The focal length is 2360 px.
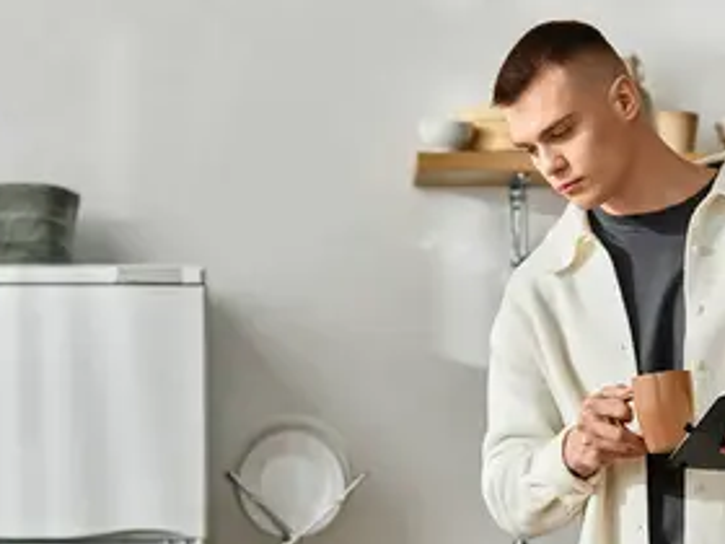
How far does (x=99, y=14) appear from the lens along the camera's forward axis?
5805 mm

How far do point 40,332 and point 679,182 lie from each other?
221cm

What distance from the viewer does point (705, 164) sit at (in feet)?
11.2

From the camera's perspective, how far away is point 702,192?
331 centimetres

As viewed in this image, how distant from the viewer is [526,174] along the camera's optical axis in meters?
5.56

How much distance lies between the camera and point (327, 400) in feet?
18.6

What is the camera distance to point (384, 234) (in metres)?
5.72

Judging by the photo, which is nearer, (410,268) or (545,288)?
(545,288)

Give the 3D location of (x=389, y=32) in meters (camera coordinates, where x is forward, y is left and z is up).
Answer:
(5.80, -0.07, 0.58)

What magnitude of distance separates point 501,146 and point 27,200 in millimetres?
1108

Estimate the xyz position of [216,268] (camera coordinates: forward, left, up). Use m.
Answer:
(5.71, 0.35, 0.01)

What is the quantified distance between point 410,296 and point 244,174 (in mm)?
497

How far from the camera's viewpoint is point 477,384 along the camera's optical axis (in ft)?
18.6

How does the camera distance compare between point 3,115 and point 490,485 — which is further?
point 3,115

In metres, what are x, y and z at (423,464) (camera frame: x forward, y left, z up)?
(5.65, -0.15, -0.46)

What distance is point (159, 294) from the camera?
5.21 m

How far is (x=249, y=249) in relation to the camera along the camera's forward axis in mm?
5712

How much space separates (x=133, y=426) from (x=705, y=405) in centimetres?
228

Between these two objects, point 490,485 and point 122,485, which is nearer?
point 490,485

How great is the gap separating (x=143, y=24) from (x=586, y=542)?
9.41 ft

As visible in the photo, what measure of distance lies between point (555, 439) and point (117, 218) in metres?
2.65
